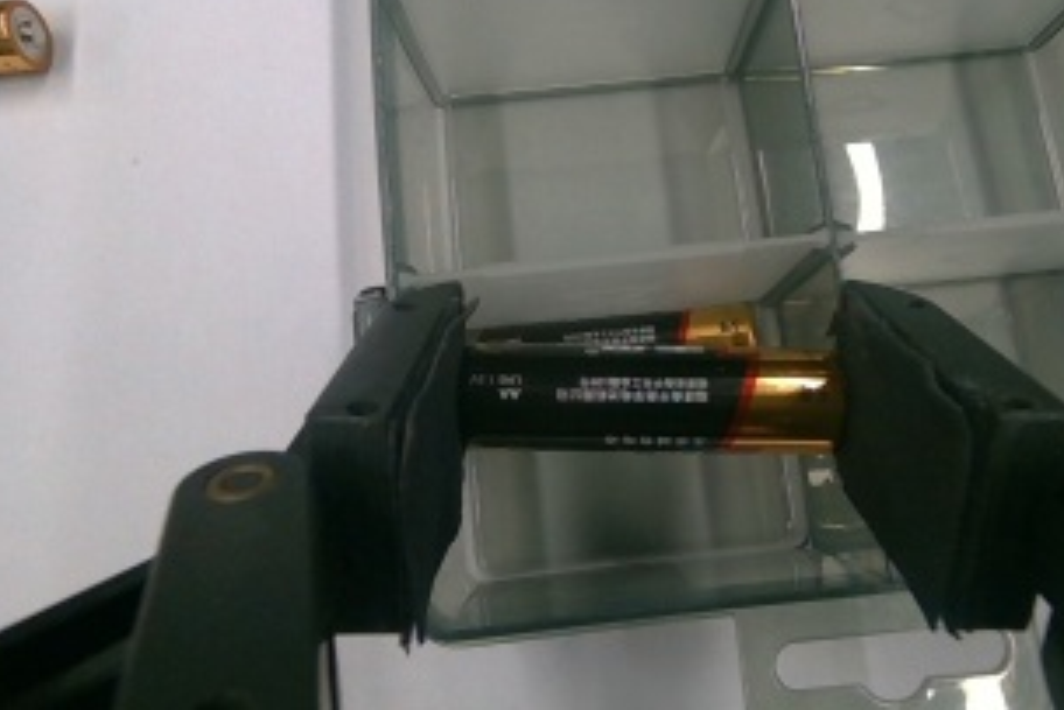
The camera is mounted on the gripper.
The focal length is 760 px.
Jaw opening for the battery seen at (551, 396)? Give it in centimeters. Format: JSON
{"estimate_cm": 1.1}
what length is the battery seen at (551, 396)
Give it in centimeters. Format: JSON
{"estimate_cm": 4.2}
Which is closest to the camera between the battery seen at (551, 396) and the translucent grey plastic compartment box? Format: JSON
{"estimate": "battery"}
